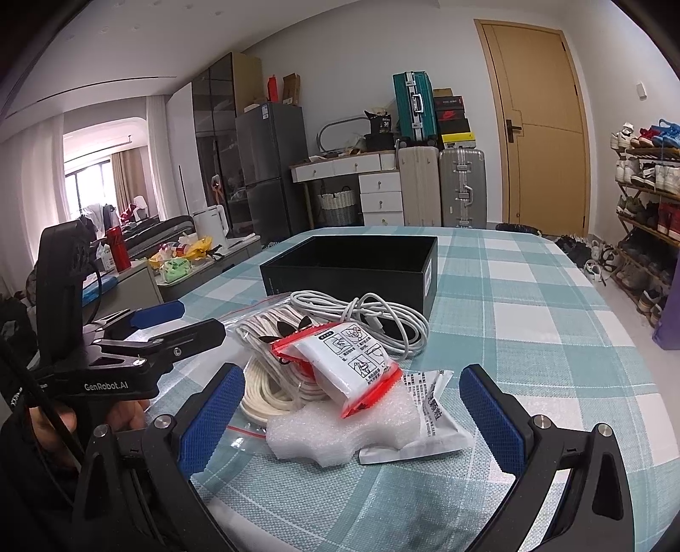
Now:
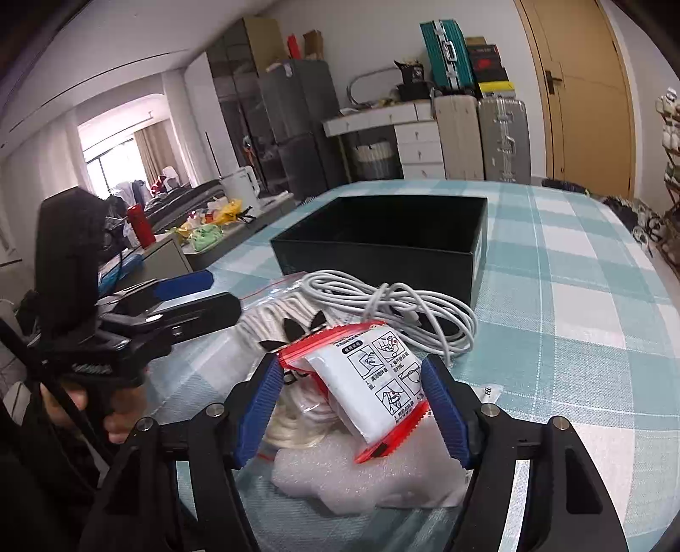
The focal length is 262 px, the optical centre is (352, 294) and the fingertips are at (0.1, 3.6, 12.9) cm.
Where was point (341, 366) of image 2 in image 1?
[321, 348]
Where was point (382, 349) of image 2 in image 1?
[349, 335]
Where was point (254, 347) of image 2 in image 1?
[254, 342]
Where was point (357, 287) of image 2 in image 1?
[333, 302]
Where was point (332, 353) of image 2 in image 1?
[313, 341]
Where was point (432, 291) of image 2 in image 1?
[393, 305]
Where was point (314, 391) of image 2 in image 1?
[299, 373]
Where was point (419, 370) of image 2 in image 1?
[382, 351]
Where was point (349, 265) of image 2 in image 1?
[326, 288]
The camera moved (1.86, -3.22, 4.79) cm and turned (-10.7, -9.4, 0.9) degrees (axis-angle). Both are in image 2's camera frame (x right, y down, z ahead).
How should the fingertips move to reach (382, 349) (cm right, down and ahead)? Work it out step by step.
In image 1: (349, 335)
Lens distortion: small
Without the rotation = (349, 335) rotated by (10.7, 9.4, -0.9) degrees = (392, 286)
Disparity in y = 286 - 349 = -63 px
Pixels from centre = 286 - 294 = -8 px
Depth = (focal length · move down - pixels from centre · move ahead) / disparity = (262 · (-3.22) - (-8) · 4.79) / (-63) = (-843.64 - (-38.32)) / (-63) = -805.32 / (-63) = 12.8 cm
Right of the camera = (x - centre x) · depth / focal length = (382 - 352) · 12.8 / 262 = 1.5 cm
Down from the camera = (y - centre y) · depth / focal length = (349 - 294) · 12.8 / 262 = 2.7 cm
Offset = (right, down, depth) - fingertips = (1.5, 2.7, 12.8) - (0.1, 3.6, 12.9) = (1.4, -0.9, -0.1) cm
Between the fingers? yes
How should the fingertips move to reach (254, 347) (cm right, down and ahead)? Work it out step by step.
In image 1: (254, 342)
Lens distortion: small
Without the rotation = (254, 342) rotated by (10.7, 9.4, -0.9) degrees = (302, 293)
Disparity in y = 293 - 347 = -54 px
Pixels from centre = 293 - 294 = -1 px
Depth = (focal length · move down - pixels from centre · move ahead) / disparity = (262 · (-3.22) - (-1) · 4.79) / (-54) = (-843.64 - (-4.79)) / (-54) = -838.85 / (-54) = 15.5 cm
Right of the camera ≈ -6.2 cm
Down from the camera ≈ 3.3 cm
Offset = (right, down, depth) - fingertips = (-6.2, 3.3, 15.5) - (0.1, 3.6, 12.9) = (-6.3, -0.3, 2.6) cm
Between the fingers? no
